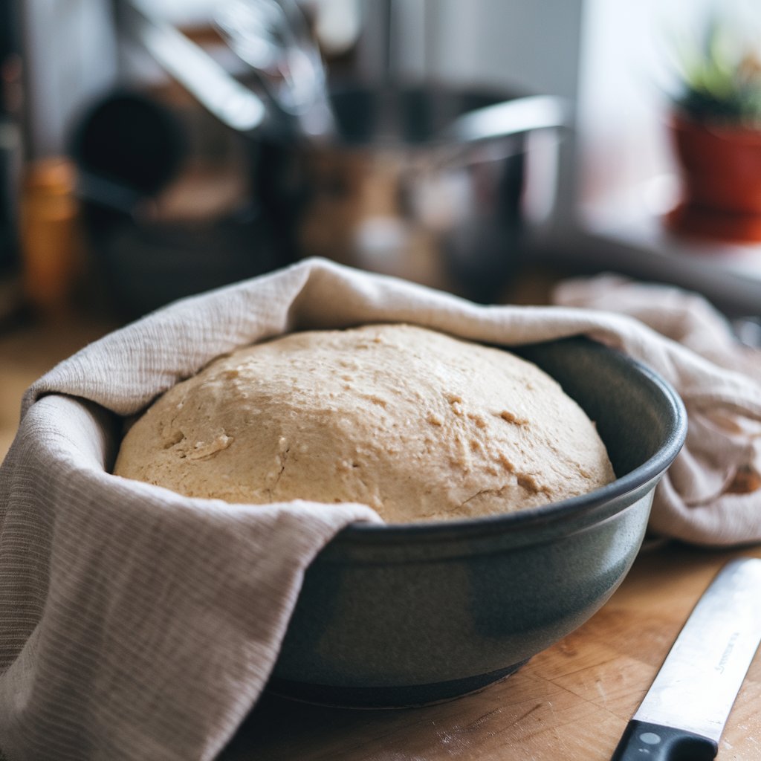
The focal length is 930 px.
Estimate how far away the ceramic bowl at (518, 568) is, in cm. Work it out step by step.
Edges: (631, 358), (306, 699)
Physical span ≈ 21.3 cm
Span in pixels = √((631 − 306)² + (699 − 358)²) = 471 px
Distance from the camera = focal length × physical span ÷ span in pixels = 930 × 21.3 ÷ 471 = 42.1 cm
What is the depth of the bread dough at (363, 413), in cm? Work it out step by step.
Edges: (141, 416), (613, 480)
Physical span ≈ 25.8 cm
Span in pixels = √((613 − 141)² + (480 − 416)²) = 476 px
Distance from the camera = focal length × physical span ÷ span in pixels = 930 × 25.8 ÷ 476 = 50.4 cm
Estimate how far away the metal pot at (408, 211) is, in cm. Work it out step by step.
Edges: (280, 199), (557, 199)
Physical span ≈ 32.1 cm
Span in pixels = 557 − 280 = 277 px
Distance from the camera = focal length × physical span ÷ span in pixels = 930 × 32.1 ÷ 277 = 107.8 cm
